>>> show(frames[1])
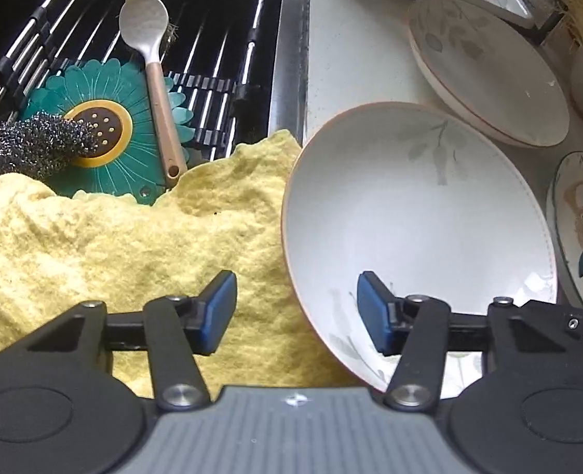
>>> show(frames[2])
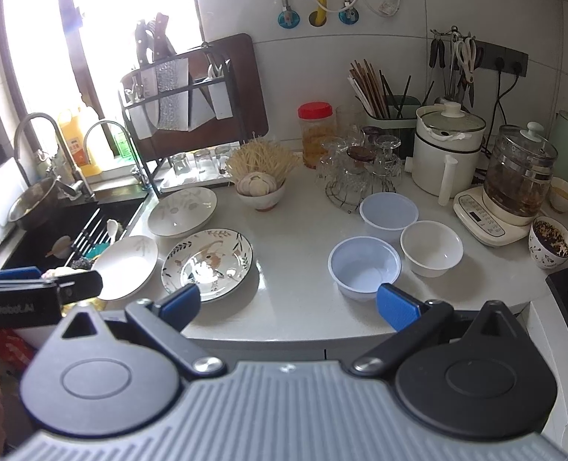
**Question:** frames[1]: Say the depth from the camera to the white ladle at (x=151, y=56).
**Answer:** From the lens, the white ladle at (x=151, y=56) is about 31.6 cm away.

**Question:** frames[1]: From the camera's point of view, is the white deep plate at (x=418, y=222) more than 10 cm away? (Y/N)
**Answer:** Y.

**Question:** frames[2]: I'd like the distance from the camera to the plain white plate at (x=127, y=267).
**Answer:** Relative to the camera, the plain white plate at (x=127, y=267) sits at a depth of 55.3 cm.

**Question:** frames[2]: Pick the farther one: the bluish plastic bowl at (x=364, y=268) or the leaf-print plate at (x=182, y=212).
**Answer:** Given the bluish plastic bowl at (x=364, y=268) and the leaf-print plate at (x=182, y=212), the farther one from the lens is the leaf-print plate.

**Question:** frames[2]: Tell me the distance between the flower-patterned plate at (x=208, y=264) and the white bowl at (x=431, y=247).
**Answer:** distance from the flower-patterned plate at (x=208, y=264) to the white bowl at (x=431, y=247) is roughly 43.9 cm

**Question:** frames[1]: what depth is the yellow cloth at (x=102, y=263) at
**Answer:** As far as I can tell, the yellow cloth at (x=102, y=263) is 17.7 cm from the camera.

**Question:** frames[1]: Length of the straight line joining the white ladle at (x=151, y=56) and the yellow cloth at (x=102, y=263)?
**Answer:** The estimated distance from the yellow cloth at (x=102, y=263) to the white ladle at (x=151, y=56) is 23.0 cm.

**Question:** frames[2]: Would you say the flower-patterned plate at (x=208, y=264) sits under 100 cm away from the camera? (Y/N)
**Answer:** Y.

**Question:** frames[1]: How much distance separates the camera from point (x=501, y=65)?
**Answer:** The camera is separated from point (x=501, y=65) by 33.4 cm.

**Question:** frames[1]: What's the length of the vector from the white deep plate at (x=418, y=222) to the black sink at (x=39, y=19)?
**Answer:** The distance of the white deep plate at (x=418, y=222) from the black sink at (x=39, y=19) is about 36.8 cm.

